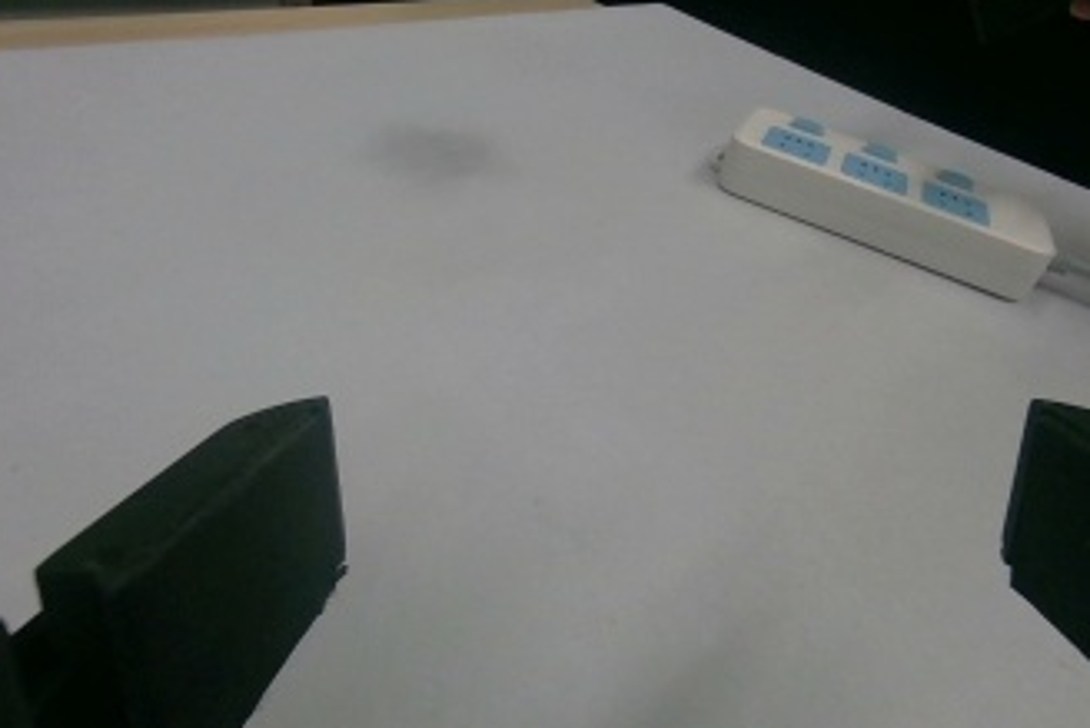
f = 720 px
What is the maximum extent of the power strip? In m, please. About 0.162 m.
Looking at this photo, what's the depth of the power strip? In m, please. About 0.357 m.
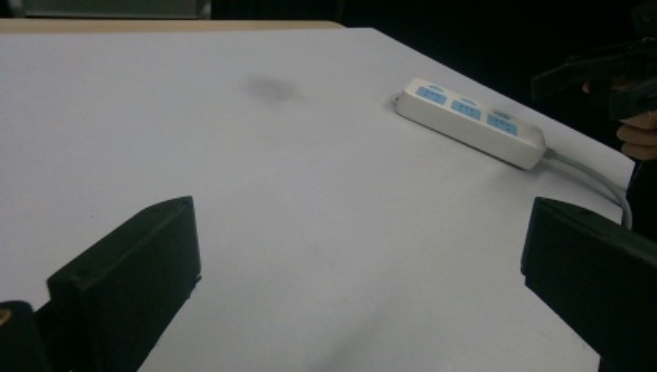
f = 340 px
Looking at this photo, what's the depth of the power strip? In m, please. About 0.373 m.
